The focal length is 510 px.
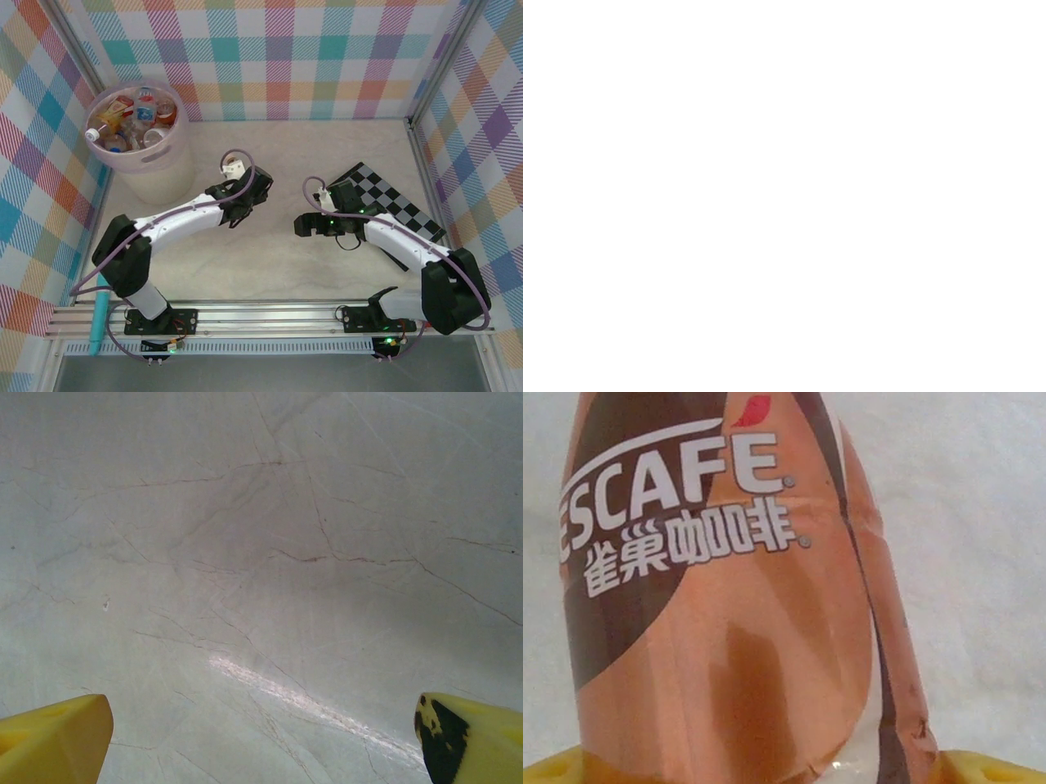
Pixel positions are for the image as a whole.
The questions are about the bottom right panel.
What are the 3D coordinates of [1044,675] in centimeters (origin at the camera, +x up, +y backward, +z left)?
(-4.9, -27.9, -14.4)

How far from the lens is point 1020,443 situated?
319 millimetres

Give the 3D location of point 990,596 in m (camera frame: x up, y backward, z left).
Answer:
(-0.005, -0.280, -0.114)

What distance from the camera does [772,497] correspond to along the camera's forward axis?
0.231 feet

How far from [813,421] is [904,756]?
0.168ft

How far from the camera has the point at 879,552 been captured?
0.08 m

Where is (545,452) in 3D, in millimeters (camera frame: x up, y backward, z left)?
(61, -223, 107)

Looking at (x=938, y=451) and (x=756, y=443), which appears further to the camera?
(x=938, y=451)

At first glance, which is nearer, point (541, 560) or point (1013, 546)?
point (541, 560)

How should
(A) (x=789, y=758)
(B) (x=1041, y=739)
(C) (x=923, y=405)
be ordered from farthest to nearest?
1. (C) (x=923, y=405)
2. (B) (x=1041, y=739)
3. (A) (x=789, y=758)

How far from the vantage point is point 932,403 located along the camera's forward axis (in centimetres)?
30.4

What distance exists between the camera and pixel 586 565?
0.236ft

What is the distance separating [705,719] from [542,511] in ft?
0.62

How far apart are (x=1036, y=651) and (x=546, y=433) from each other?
0.28 m

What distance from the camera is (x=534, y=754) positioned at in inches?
7.57

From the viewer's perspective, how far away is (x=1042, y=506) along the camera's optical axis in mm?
311

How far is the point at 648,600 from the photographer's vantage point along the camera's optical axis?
0.217ft

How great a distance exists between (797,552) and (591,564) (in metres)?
0.03

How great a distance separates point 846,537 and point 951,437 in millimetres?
259

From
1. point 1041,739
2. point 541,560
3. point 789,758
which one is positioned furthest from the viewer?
point 1041,739

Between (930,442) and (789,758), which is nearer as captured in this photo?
(789,758)

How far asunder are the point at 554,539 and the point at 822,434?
17.1 cm

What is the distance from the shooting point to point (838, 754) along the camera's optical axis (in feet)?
0.21
